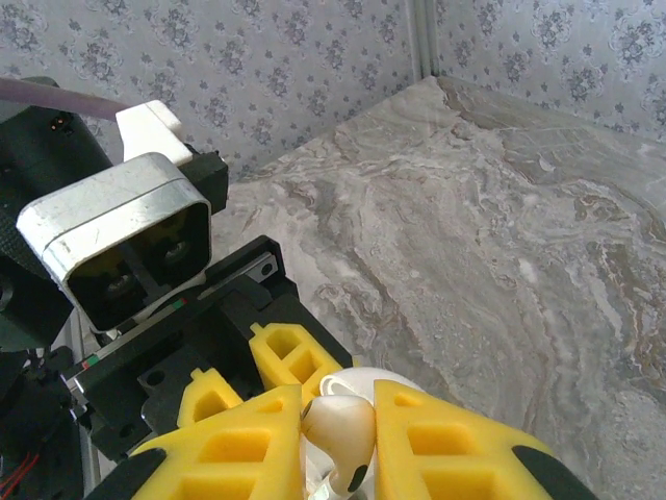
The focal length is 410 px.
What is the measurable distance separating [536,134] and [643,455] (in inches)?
16.58

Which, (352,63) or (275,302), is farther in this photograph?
(352,63)

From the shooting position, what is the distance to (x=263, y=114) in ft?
2.294

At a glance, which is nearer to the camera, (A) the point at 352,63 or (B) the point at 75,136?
(B) the point at 75,136

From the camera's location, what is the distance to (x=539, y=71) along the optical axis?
611 millimetres

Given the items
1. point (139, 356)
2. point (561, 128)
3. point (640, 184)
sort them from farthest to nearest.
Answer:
1. point (561, 128)
2. point (640, 184)
3. point (139, 356)

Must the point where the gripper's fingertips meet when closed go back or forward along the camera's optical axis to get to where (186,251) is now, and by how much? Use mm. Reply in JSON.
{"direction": "forward", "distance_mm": 32}

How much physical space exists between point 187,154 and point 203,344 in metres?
0.075

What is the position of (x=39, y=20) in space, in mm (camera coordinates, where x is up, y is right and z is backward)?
(280, -359, -490)

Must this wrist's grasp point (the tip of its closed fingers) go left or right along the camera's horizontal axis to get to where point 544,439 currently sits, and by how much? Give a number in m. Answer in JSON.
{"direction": "right", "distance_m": 0.158}

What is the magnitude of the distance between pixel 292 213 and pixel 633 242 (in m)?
0.401

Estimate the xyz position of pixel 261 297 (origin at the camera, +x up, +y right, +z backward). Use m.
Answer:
(-0.018, -0.029, -0.160)

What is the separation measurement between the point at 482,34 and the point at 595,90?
213 mm

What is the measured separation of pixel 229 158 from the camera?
0.708 m

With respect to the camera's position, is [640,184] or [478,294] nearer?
[478,294]

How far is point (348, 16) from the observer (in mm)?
686

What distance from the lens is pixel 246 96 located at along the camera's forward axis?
0.668 meters

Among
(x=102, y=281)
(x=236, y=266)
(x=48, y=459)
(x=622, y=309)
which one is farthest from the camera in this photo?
(x=48, y=459)

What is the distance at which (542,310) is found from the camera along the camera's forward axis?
37.8 centimetres

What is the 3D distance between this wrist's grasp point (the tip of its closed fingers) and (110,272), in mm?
67

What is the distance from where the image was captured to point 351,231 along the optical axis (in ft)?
1.707

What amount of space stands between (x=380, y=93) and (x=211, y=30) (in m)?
0.341

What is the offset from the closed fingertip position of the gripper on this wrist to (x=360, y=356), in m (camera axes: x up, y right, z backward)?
(-0.067, 0.024, -0.299)

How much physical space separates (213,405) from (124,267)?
0.057 meters

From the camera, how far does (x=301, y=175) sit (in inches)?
25.24

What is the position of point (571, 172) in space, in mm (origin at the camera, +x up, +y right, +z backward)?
(96, 292, -496)

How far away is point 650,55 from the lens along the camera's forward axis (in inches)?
18.72
